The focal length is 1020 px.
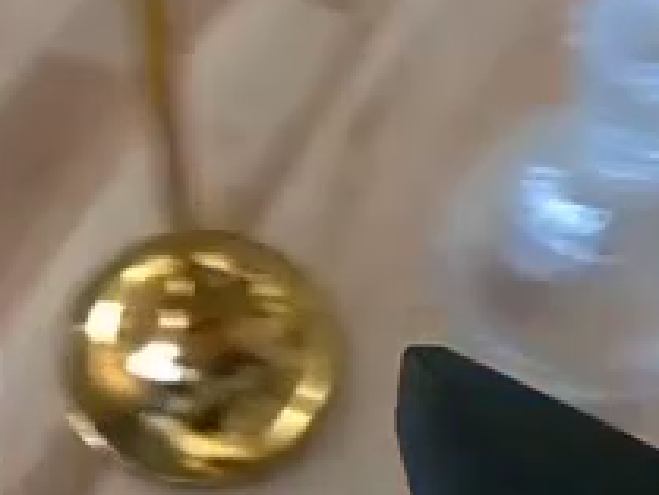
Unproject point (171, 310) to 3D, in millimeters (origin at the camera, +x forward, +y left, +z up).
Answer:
(249, 39, -15)

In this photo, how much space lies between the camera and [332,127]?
294 mm

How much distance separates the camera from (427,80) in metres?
0.30

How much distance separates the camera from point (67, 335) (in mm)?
253

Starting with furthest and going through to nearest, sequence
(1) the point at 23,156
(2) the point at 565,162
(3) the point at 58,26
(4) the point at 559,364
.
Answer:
(3) the point at 58,26
(1) the point at 23,156
(4) the point at 559,364
(2) the point at 565,162

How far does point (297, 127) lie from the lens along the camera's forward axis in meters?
0.29

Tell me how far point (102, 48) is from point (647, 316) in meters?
0.17

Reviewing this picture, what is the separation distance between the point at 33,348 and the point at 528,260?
5.03 inches

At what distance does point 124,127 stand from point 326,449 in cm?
10.9

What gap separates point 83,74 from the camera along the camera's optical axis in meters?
0.30

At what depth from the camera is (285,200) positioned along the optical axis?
281 mm

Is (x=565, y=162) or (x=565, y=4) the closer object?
(x=565, y=162)

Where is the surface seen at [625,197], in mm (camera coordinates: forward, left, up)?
(226, -59, 10)

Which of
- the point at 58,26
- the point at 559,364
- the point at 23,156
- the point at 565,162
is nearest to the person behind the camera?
the point at 565,162

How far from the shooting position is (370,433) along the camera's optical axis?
25.0 cm

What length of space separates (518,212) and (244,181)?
72 millimetres

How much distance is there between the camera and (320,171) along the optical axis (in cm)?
28.6

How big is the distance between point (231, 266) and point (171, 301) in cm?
1.9

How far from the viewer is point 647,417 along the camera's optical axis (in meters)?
0.26

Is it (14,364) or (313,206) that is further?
(313,206)

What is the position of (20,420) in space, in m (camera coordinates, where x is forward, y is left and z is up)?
(0.244, 0.076, -0.043)

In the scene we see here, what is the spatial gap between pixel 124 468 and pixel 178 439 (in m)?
0.01

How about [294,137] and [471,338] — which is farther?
[294,137]
